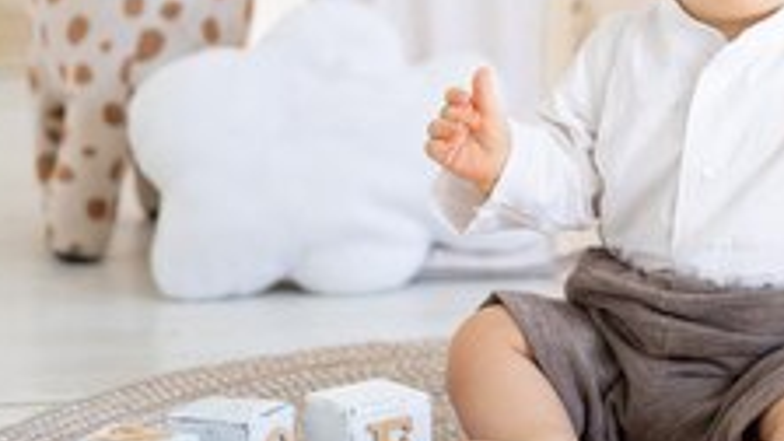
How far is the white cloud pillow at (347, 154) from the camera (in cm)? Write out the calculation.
Opposite edges: (150, 249), (547, 249)
Actual size ≈ 37.1 cm
Apparent size = 547 - 150 = 397 px
Focal length ≈ 2820 px
Depth = focal length * actual size / apparent size = 2820 * 37.1 / 397 = 263.5 cm
